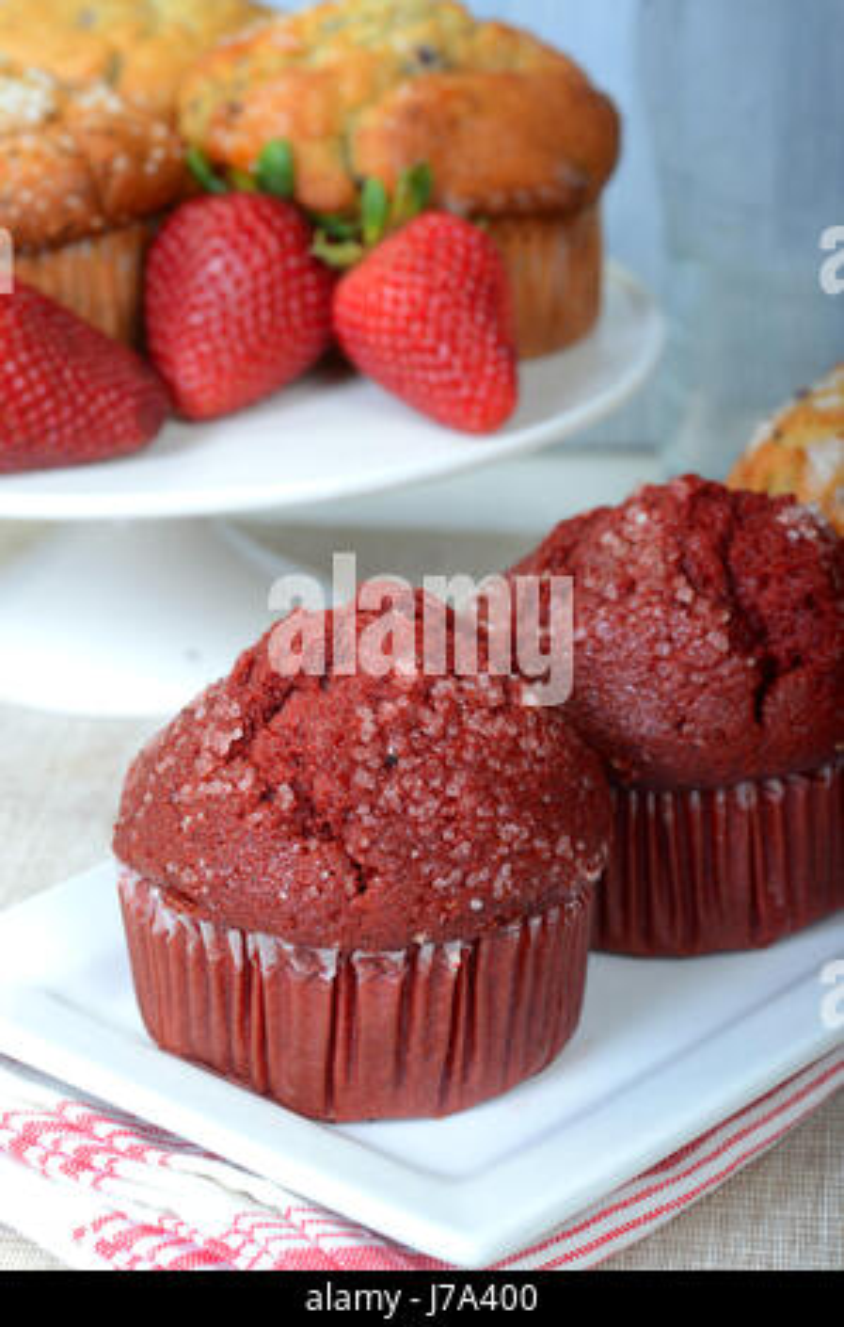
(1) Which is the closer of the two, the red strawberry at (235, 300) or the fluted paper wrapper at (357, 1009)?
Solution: fluted paper wrapper
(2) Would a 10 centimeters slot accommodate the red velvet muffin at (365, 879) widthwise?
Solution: yes
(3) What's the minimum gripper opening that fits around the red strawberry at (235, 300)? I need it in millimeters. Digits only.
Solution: 37
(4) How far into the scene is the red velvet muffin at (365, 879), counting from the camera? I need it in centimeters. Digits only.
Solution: 46.8
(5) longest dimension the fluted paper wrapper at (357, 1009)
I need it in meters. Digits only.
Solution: 0.069
